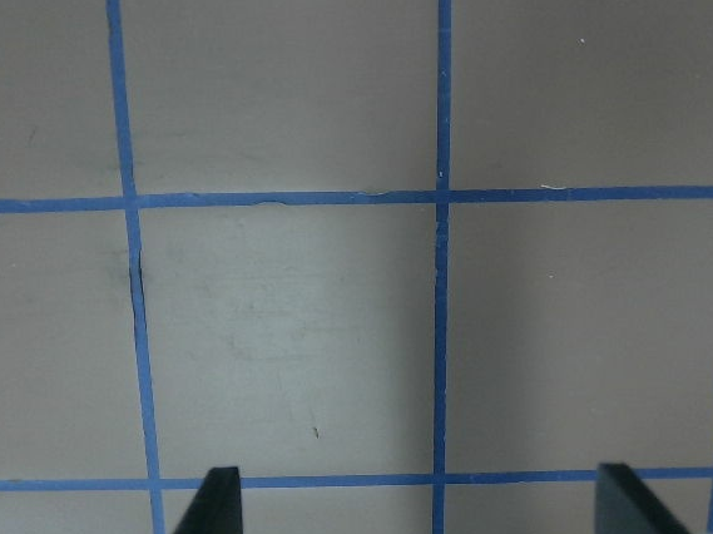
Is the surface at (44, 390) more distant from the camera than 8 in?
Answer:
Yes.
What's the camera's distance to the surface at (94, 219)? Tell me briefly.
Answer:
It's about 17.9 in away.
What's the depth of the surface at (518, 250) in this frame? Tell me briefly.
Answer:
Close to 17.9 in.
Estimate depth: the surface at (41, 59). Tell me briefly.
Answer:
17.0 in, roughly.
